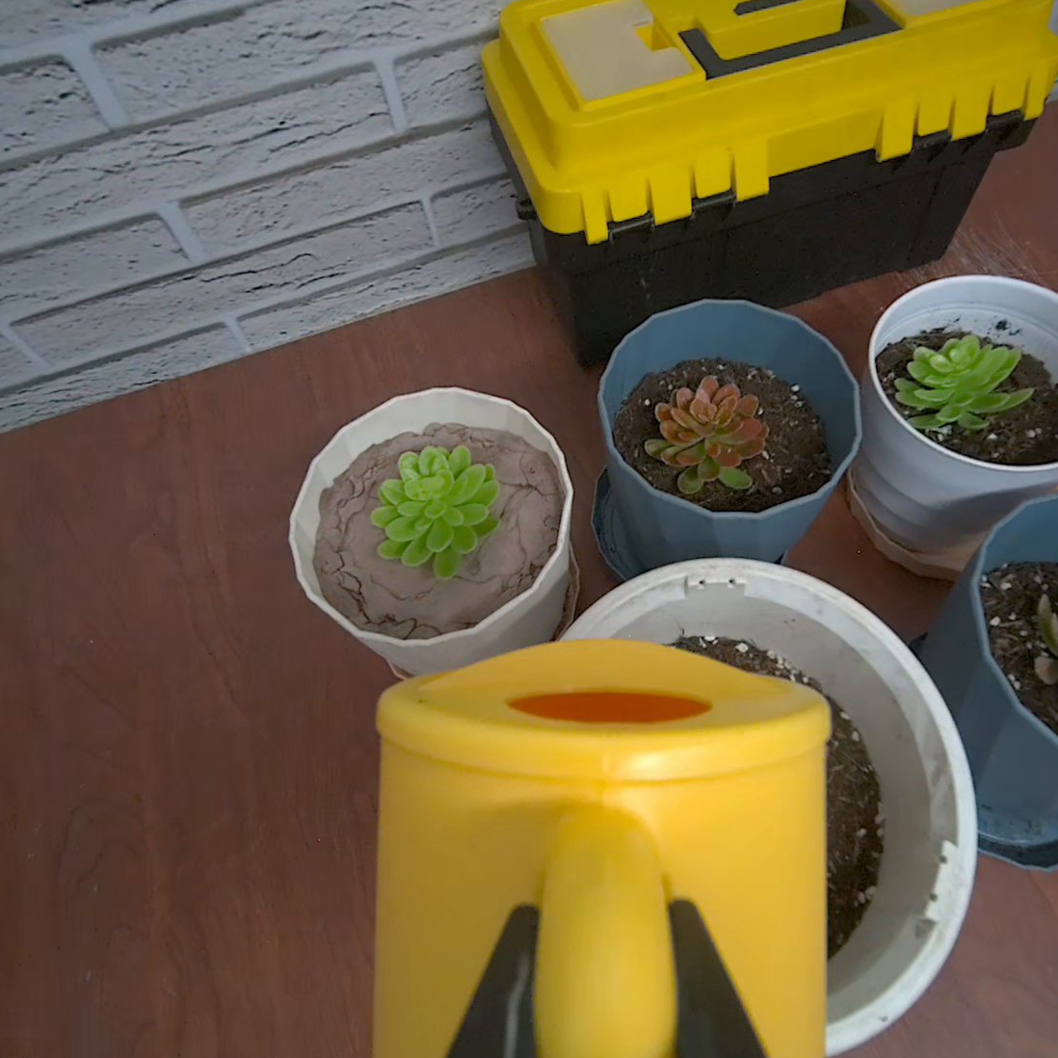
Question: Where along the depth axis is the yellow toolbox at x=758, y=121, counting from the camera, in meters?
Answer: approx. 0.394 m

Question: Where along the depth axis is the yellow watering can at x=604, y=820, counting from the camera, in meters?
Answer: approx. 0.078 m

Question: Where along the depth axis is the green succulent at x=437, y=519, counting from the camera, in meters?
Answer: approx. 0.321 m

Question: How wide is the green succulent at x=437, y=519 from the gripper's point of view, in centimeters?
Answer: approx. 6.0 cm

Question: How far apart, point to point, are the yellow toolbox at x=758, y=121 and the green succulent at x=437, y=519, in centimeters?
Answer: approx. 29.9 cm

